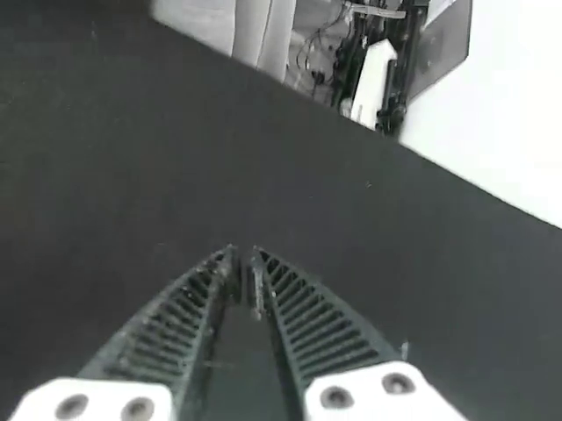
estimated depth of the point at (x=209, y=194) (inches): 11.8
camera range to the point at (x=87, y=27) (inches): 12.4
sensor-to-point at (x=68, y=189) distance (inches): 10.7
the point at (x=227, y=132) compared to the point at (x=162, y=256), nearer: point at (x=162, y=256)
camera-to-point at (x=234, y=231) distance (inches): 11.8
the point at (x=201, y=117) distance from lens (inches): 12.5
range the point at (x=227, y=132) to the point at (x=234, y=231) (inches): 3.3
